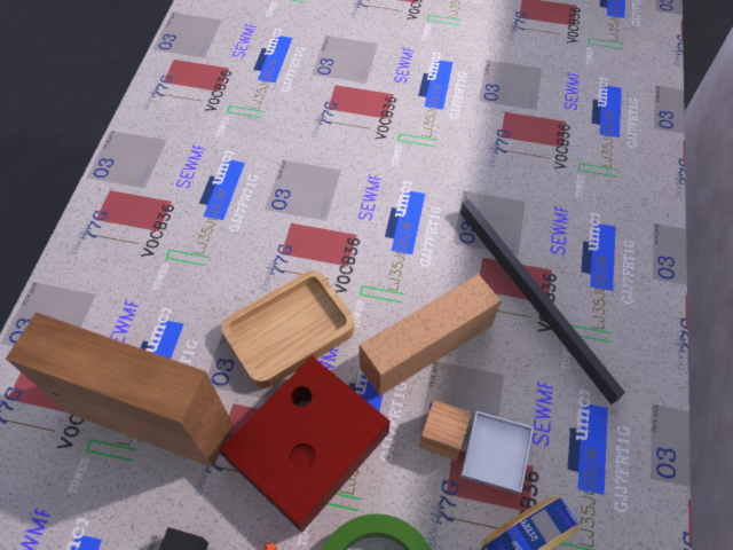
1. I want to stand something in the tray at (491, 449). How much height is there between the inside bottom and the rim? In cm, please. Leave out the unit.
0.8
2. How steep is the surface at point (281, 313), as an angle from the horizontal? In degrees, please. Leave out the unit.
0
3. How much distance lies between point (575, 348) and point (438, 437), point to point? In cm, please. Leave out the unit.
18.3
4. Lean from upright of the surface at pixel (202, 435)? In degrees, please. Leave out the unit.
0
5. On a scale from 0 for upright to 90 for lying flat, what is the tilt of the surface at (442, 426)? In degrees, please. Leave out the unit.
90
